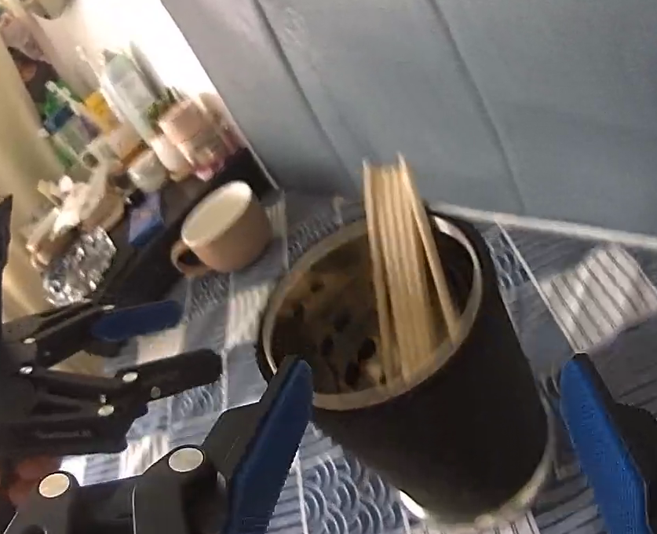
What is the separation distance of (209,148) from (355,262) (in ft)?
1.489

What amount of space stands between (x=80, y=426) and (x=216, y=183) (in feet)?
1.598

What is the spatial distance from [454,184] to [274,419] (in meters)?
0.359

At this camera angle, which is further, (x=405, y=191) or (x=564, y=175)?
(x=564, y=175)

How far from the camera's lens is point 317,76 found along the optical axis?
421 mm

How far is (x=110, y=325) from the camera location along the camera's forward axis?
0.275m

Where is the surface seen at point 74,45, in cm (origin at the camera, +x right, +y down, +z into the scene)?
(-53.2, -41.7, 79.6)

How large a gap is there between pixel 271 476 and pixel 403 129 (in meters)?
0.357

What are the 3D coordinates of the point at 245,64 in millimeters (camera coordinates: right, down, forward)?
(-97, -215, 487)

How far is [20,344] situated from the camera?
0.227m

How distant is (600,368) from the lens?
0.898 ft

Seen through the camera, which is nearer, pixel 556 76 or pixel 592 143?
pixel 556 76

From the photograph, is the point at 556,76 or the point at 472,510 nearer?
the point at 472,510

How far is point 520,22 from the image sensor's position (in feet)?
0.802

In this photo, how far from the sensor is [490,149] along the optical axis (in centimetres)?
35.1

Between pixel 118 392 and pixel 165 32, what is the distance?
20.55 inches

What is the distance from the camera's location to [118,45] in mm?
668

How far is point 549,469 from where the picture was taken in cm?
24.8

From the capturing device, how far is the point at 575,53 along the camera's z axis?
0.771ft

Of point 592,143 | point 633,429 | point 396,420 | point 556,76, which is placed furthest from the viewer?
point 592,143

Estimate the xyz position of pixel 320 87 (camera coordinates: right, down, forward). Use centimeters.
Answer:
(-1.2, -16.6, 43.1)

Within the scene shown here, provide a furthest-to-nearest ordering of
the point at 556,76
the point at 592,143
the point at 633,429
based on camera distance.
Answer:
1. the point at 592,143
2. the point at 556,76
3. the point at 633,429

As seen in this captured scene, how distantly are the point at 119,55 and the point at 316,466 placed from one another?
644mm
